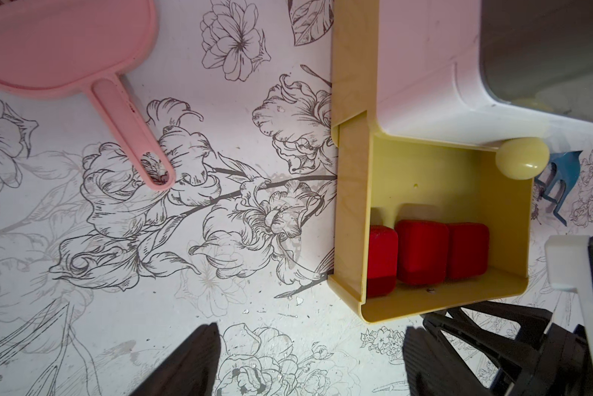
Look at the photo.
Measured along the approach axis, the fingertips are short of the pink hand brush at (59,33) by 12.9cm.
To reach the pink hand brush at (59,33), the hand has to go left.
